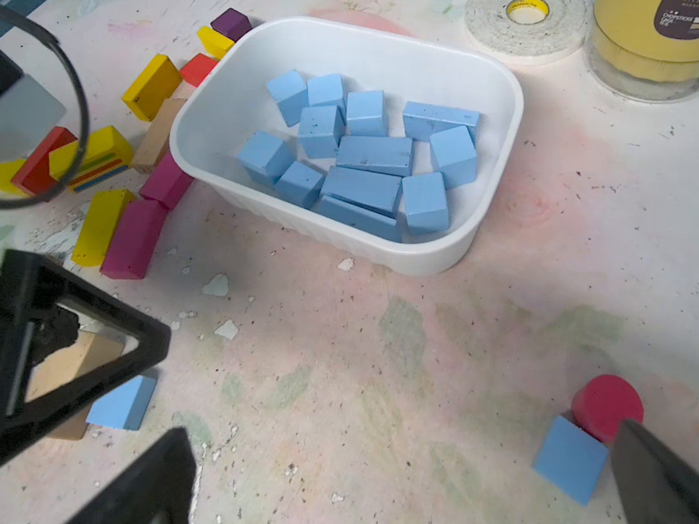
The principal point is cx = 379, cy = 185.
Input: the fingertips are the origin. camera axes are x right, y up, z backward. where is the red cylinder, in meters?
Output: (0.114, -0.053, -0.133)
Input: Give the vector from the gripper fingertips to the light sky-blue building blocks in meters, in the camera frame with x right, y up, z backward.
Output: (-0.015, 0.084, -0.254)
